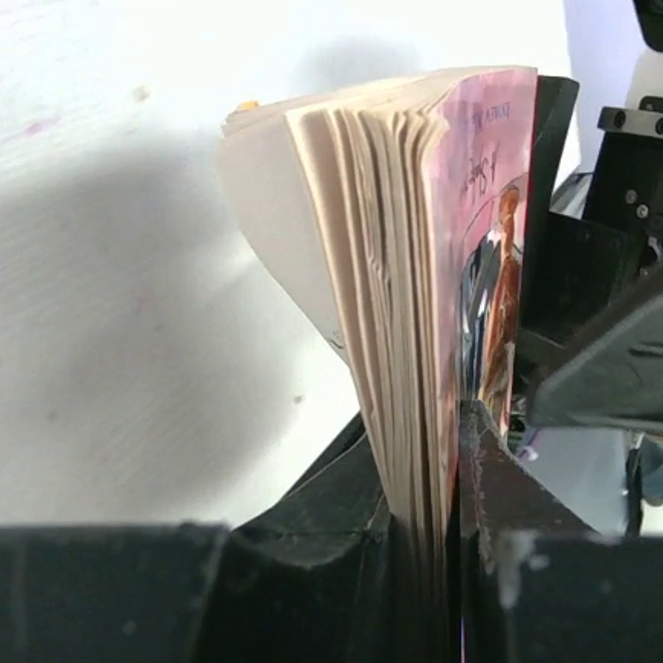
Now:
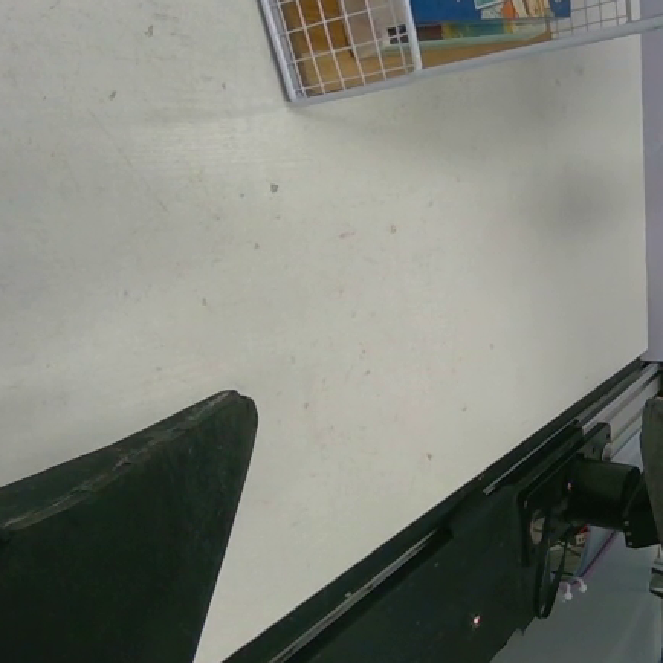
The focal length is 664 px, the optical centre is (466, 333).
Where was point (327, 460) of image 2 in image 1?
[123, 473]
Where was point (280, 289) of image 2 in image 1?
out of view
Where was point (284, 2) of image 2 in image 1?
out of view
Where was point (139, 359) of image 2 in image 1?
out of view
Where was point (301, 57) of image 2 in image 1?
out of view
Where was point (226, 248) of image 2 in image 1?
out of view
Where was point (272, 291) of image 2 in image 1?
out of view
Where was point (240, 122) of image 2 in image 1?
out of view
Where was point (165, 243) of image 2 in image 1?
out of view
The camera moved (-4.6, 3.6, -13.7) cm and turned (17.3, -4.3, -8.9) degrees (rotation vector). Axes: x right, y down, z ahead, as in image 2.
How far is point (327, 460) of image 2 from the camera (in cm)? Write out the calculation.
In image 1: (123, 473)
Lens distortion: small
Without the rotation = (123, 473) rotated by (-17.3, 4.3, 8.9) degrees = (118, 635)
Disparity in x = 118 - 327 = -209 px
Pixels from centre = 118 - 466 = -348 px
Depth = (focal length * move right - pixels from centre * move ahead) / disparity = (664 * (-4.6) - (-348) * (-13.7)) / (-209) = (-3054.4 - 4767.6) / (-209) = -7822 / (-209) = 37.4 cm
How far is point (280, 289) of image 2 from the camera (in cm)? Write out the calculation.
In image 1: out of view, so can't triangulate
Depth by eye: about 33.6 cm
